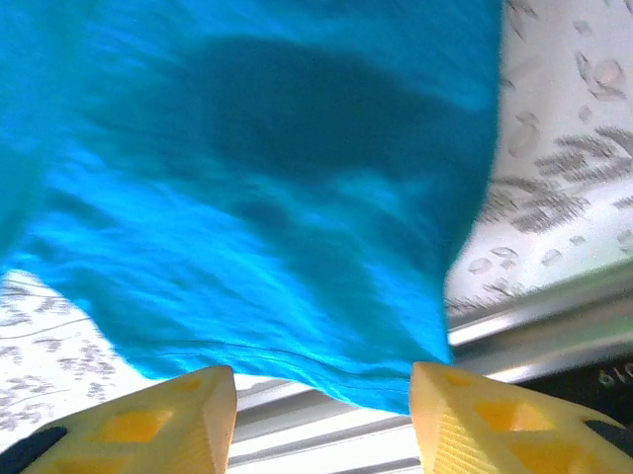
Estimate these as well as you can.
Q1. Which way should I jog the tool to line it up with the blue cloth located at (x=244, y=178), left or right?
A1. The blue cloth located at (x=244, y=178)? left.

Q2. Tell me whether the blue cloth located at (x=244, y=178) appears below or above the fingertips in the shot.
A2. The blue cloth located at (x=244, y=178) appears above the fingertips in the shot.

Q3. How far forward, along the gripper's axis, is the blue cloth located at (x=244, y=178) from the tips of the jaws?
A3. 4.8 cm.

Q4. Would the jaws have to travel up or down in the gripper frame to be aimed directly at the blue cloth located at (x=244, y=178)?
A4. You'd move up.

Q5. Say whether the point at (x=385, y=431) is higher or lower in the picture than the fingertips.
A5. In the picture, the point at (x=385, y=431) appears lower than the fingertips.

